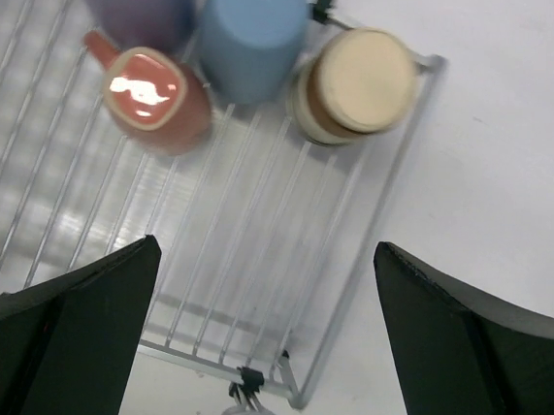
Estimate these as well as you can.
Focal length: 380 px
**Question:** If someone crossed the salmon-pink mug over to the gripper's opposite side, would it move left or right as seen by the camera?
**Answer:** right

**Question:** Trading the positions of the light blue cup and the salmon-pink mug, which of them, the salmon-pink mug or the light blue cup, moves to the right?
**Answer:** the salmon-pink mug

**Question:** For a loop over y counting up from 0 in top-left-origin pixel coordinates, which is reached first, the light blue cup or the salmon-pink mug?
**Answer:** the light blue cup

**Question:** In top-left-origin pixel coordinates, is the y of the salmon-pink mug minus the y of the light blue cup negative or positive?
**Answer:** positive

